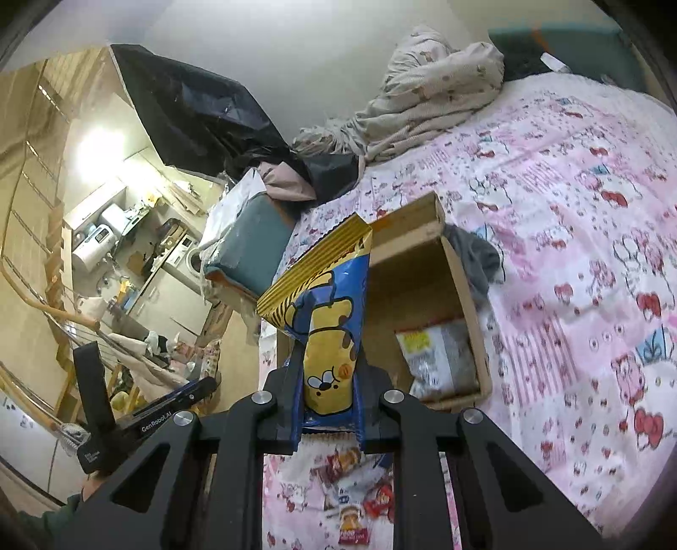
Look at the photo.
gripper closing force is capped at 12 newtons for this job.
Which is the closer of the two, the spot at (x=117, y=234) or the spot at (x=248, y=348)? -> The spot at (x=248, y=348).
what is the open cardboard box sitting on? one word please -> bed
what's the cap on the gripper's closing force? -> 12 newtons
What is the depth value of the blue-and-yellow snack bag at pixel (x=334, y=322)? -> About 0.3 ft.
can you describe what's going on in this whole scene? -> a black gripper is holding up a shiny wrapped snack over a bed with a pink and white cartoon print sheet. an open cardboard box and some small wrapped items are on the bed, with rumpled bedding further back. off to the left there's a wooden staircase and a cluttered kitchen area.
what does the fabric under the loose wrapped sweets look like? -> it's a pink and white sheet with cartoon characters and hearts on it.
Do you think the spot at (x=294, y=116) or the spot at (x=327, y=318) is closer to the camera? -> The spot at (x=327, y=318).
